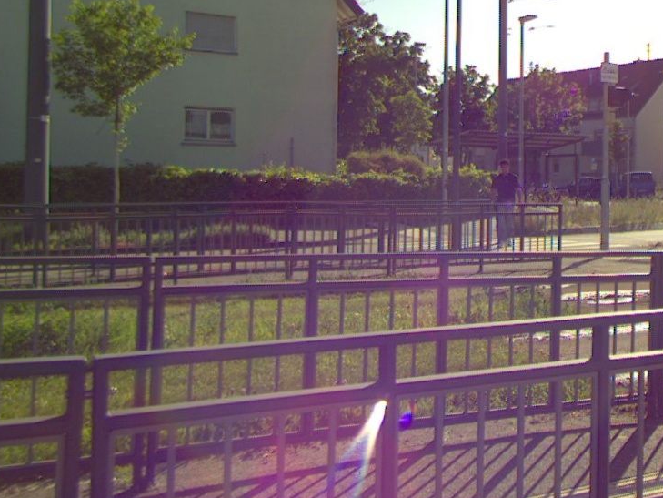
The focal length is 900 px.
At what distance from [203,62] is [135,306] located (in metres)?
20.1

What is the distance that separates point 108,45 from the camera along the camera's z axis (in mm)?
18407

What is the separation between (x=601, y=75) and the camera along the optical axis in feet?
50.1

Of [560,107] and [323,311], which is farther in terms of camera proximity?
[560,107]

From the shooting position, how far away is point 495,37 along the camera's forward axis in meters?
30.0

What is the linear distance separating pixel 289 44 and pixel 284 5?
3.97ft

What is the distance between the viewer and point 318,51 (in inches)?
1185

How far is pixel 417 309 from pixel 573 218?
51.8ft

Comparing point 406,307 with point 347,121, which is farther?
point 347,121

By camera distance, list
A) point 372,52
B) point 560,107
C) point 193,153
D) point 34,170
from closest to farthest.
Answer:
point 34,170 < point 193,153 < point 372,52 < point 560,107

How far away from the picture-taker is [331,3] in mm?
30332

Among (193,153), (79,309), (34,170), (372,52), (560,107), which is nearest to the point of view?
(79,309)

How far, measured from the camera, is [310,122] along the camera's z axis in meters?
30.2

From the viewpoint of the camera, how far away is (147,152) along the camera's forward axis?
28157 mm

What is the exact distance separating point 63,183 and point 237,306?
45.9 feet

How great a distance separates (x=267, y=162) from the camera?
97.4ft

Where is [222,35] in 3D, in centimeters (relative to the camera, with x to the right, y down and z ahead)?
(-331, -638, 2885)

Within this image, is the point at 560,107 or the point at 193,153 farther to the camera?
the point at 560,107

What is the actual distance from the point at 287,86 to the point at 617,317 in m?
22.3

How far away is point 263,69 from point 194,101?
2.39 m

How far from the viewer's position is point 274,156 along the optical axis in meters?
29.8

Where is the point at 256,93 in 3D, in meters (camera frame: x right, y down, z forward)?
(-2.28, -4.78, 29.39)

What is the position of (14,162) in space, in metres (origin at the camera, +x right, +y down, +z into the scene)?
(-6.87, -1.93, 21.95)
